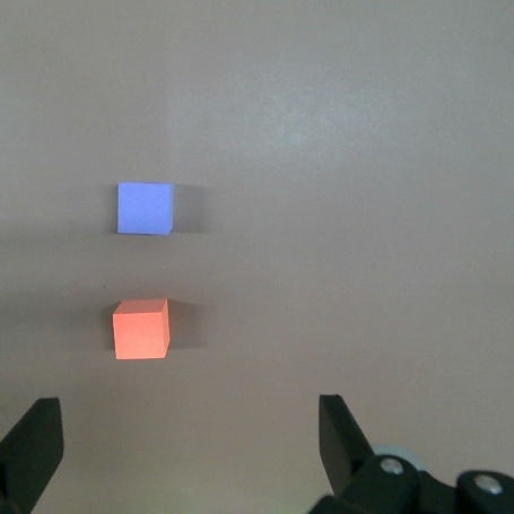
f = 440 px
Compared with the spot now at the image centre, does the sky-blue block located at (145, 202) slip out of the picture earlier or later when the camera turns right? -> earlier
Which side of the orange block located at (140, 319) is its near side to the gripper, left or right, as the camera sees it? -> right
